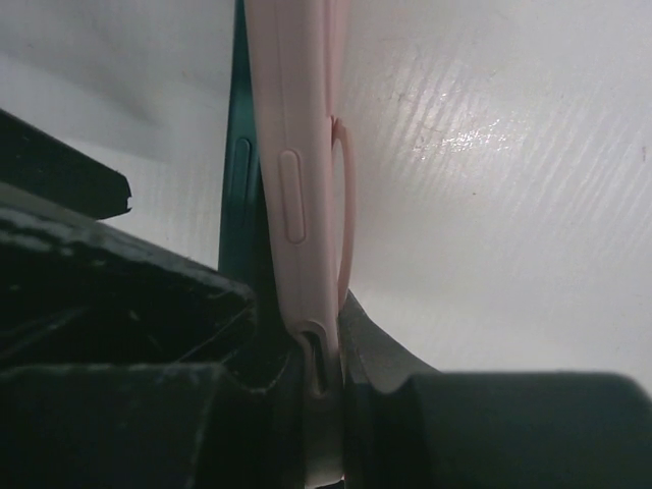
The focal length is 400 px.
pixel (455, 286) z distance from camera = 16.2 centimetres
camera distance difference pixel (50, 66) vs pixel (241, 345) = 5.4 centimetres
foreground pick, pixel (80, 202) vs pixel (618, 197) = Pixel (80, 202)
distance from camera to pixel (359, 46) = 12.9 centimetres
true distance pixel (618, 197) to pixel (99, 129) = 19.1 centimetres
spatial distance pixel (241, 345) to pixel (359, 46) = 10.2 centimetres
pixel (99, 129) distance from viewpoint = 14.3 centimetres
